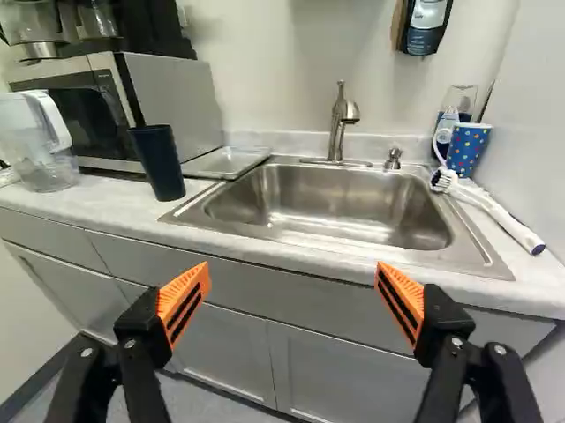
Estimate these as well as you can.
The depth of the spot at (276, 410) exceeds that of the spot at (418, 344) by 69.9 cm.
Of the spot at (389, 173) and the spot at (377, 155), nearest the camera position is the spot at (389, 173).
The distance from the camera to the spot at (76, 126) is 61.7 cm.
